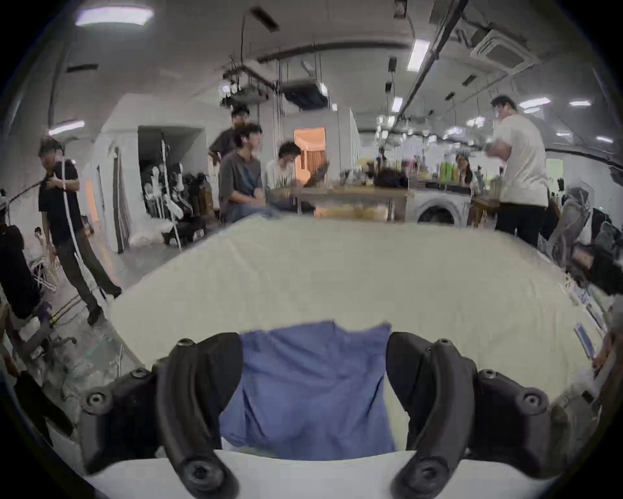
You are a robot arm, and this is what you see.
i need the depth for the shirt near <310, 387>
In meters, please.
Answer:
0.232 m.
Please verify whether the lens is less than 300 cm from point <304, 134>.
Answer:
No.
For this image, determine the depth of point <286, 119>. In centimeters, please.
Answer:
533.7 cm.
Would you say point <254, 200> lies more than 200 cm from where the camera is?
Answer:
No.
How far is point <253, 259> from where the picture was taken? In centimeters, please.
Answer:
60.4 cm.
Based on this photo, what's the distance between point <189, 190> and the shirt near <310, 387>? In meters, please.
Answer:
4.933 m.
